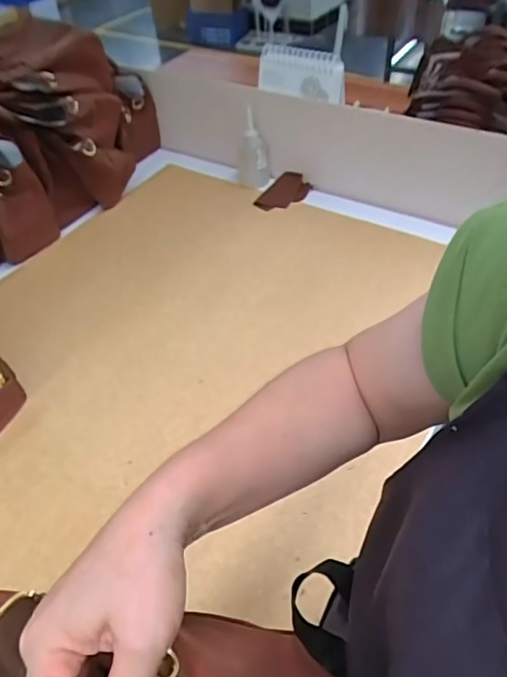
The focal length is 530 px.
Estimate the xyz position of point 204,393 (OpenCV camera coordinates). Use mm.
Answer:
(-71, 81, 772)

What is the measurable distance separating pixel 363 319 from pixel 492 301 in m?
0.624

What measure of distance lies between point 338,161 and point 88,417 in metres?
0.670

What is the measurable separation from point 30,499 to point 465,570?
0.589 m

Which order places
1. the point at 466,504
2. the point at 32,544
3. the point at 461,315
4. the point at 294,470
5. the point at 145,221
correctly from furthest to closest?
the point at 145,221 > the point at 32,544 > the point at 294,470 > the point at 461,315 > the point at 466,504

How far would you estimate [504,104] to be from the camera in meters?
0.987

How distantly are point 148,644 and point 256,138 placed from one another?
3.154ft

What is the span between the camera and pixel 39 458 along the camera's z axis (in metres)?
0.703

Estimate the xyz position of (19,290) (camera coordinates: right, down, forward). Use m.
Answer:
(-0.405, -0.084, 0.918)

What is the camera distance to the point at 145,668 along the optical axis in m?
0.228

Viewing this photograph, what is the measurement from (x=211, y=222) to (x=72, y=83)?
34.5 centimetres

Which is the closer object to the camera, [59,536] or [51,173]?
[59,536]

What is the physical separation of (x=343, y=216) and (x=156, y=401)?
0.554 m

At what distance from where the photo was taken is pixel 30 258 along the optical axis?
37.87 inches

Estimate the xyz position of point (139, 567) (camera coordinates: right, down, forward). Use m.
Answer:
(-0.053, 0.106, 0.245)

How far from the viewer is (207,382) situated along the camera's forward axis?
0.785 m

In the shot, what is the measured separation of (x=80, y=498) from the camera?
2.183 ft

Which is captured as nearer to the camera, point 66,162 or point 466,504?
point 466,504

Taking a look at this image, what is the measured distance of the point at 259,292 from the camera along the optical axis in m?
0.900

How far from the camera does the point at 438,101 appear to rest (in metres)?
1.080

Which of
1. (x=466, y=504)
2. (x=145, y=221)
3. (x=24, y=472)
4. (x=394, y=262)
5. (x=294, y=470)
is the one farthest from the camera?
(x=145, y=221)

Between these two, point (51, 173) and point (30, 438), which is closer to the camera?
point (30, 438)

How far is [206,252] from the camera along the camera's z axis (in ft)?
3.208
